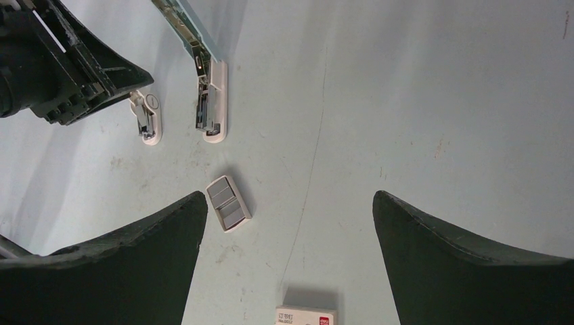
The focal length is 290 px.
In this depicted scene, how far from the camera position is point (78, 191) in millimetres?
420

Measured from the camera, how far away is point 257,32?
1.175 feet

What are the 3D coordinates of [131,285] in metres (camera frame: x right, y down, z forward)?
(-0.044, 0.034, 0.081)

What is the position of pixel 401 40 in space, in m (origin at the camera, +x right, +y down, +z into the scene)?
(0.112, -0.124, 0.292)

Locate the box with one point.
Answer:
(304, 316)

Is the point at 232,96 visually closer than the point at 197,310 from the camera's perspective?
No

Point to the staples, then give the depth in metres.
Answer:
(229, 203), 0.312 metres

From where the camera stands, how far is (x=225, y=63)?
0.357m

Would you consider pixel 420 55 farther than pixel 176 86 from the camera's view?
No

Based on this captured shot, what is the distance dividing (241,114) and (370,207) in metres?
0.179

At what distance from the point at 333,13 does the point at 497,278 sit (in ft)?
1.078

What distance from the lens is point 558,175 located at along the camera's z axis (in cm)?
22.5

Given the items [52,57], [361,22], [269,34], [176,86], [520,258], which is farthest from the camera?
[176,86]

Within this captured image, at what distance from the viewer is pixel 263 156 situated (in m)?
0.322

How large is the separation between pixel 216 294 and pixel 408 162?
23.8 cm

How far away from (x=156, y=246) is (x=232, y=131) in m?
0.257

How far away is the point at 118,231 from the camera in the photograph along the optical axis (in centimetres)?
9.5

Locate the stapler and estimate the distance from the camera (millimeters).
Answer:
(211, 107), 332 millimeters

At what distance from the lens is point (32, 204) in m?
0.453

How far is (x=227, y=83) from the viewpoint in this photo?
36.0cm
